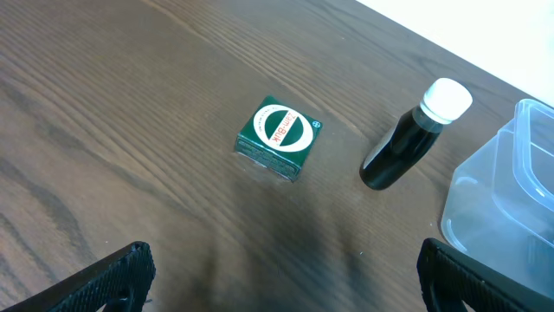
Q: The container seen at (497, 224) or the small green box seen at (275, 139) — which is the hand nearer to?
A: small green box
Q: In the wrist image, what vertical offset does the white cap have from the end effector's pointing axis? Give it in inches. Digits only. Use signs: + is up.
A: 0.8
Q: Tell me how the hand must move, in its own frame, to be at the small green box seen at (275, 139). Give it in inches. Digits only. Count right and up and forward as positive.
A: -0.1, -0.9, 6.2
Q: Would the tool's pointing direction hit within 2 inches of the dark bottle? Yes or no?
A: no
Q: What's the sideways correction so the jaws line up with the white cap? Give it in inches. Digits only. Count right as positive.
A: 4.8
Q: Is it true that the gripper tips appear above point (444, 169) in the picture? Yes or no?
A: no
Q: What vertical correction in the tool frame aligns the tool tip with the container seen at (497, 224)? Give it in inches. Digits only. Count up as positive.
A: -2.9
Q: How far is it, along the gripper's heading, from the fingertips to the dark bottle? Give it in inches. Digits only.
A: 5.6
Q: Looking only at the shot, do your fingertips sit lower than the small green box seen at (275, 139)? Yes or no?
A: yes
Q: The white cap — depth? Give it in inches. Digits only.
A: 8.0
